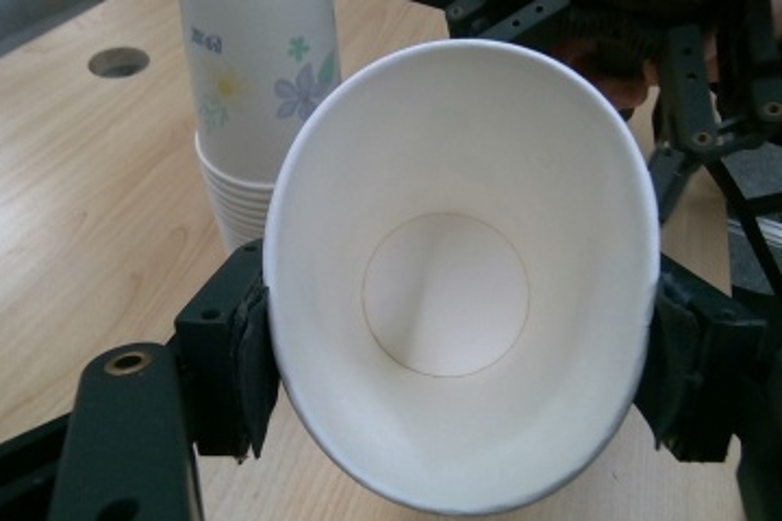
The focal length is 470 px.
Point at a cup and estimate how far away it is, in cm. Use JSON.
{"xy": [455, 285], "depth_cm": 13.6}
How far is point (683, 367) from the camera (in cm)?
7.4
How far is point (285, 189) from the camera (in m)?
0.09
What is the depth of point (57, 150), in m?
0.34
